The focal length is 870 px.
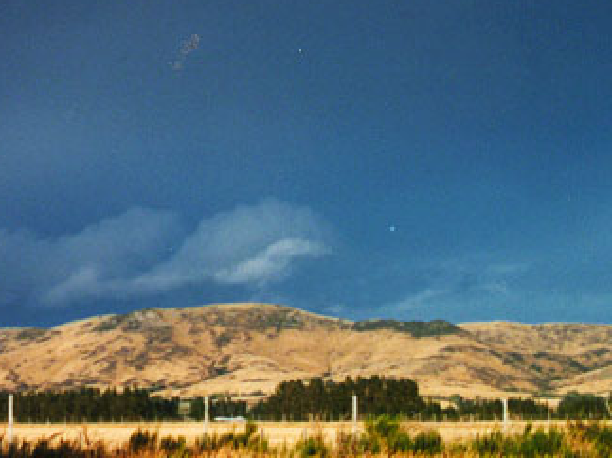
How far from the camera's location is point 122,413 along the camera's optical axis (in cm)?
6700

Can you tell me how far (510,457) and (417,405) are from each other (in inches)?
1957

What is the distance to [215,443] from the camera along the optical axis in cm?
1556

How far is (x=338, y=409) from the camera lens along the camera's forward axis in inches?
2390

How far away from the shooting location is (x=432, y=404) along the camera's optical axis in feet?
222

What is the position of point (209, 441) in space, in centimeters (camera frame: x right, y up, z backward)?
(-176, -391, -1562)

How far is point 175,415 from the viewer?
241ft

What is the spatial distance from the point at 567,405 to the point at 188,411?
31666 millimetres

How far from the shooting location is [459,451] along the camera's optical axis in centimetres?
1596

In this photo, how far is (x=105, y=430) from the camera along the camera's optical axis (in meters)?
40.5

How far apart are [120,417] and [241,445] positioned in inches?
2114

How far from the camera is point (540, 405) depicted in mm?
64478

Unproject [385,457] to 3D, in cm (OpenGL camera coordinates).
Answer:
(121, -357, -1370)

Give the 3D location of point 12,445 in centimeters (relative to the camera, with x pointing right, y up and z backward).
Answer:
(-517, -385, -1461)

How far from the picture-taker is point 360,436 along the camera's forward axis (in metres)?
16.5
